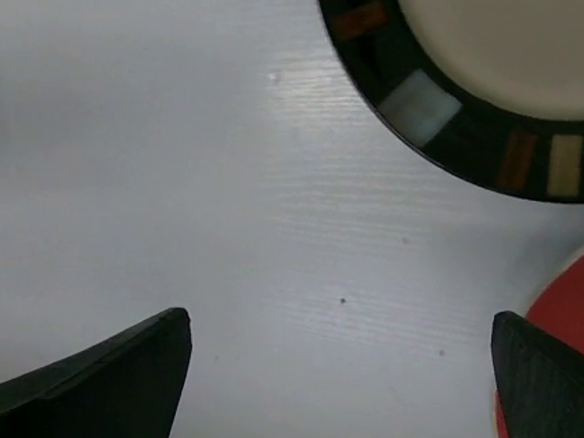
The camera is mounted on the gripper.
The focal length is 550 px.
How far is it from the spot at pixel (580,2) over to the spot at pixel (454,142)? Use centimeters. 7.4cm
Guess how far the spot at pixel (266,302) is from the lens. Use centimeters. 32.1cm
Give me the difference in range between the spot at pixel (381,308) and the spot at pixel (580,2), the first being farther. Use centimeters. 7.6cm
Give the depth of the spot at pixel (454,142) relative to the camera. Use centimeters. 22.9cm
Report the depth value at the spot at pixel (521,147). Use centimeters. 21.9cm
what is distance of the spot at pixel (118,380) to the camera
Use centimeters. 10.9cm
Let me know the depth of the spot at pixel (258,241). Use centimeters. 31.5cm
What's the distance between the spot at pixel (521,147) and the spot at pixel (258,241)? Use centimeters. 15.5cm
